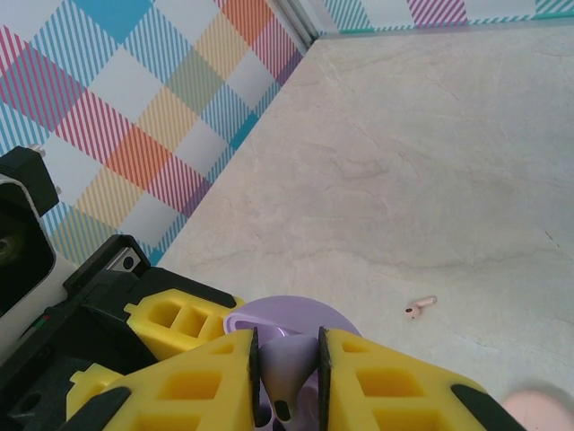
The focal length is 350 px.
From this vantage point, how far off is pixel 296,292? 0.444 metres
From this vantage point, how far off is pixel 435,271? 0.357 metres
From this vantage point, how far off is pixel 94,114? 0.566 metres
From this vantage point, how far off is pixel 289,158? 0.579 metres
From this vantage point, how far off is pixel 368,281? 0.395 metres
